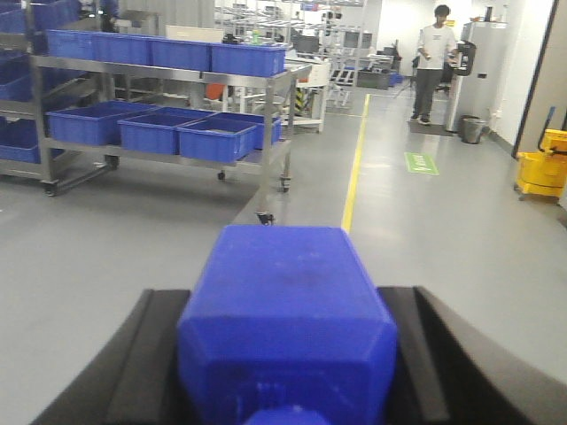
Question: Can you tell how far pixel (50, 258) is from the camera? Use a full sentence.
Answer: Pixel (50, 258) has a depth from the camera of 7.0 feet.

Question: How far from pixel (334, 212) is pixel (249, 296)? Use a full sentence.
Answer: The direct distance between pixel (249, 296) and pixel (334, 212) works out to 9.3 feet.

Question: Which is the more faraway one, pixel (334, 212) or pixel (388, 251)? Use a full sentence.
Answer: Of pixel (334, 212) and pixel (388, 251), the one with the larger depth is pixel (334, 212).

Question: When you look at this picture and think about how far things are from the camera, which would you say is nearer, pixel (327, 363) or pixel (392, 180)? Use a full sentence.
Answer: Between pixel (327, 363) and pixel (392, 180), the one more in the foreground is pixel (327, 363).

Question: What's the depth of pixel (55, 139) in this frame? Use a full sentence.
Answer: The scene depth at pixel (55, 139) is 8.9 feet.

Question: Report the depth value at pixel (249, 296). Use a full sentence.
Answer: The distance between the camera and pixel (249, 296) comes out to 0.3 feet.

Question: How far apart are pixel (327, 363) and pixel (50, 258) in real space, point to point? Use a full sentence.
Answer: From pixel (327, 363) to pixel (50, 258) it is 7.7 feet.

